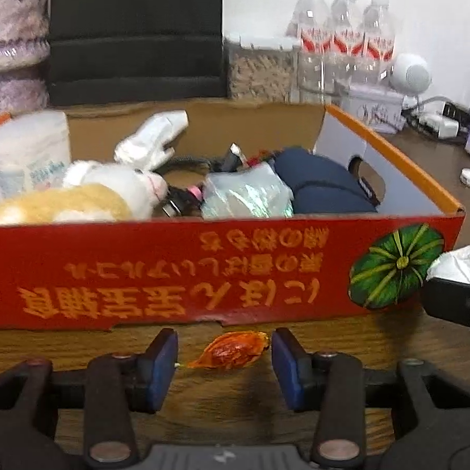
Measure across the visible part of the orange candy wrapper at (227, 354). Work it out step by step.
True span: about 1.8 cm
Endpoints: (226, 332), (229, 369)
Span in the image = sqrt((229 - 226)^2 + (369 - 332)^2) = 37 px
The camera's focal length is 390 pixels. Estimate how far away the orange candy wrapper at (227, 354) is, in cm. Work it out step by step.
Distance = focal length * true span / span in the image = 390 * 1.8 / 37 = 19.0 cm
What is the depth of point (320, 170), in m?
0.27
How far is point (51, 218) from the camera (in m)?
0.19
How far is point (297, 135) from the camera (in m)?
0.39
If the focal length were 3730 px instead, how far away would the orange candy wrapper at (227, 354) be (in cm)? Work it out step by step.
Distance = focal length * true span / span in the image = 3730 * 1.8 / 37 = 181.5 cm
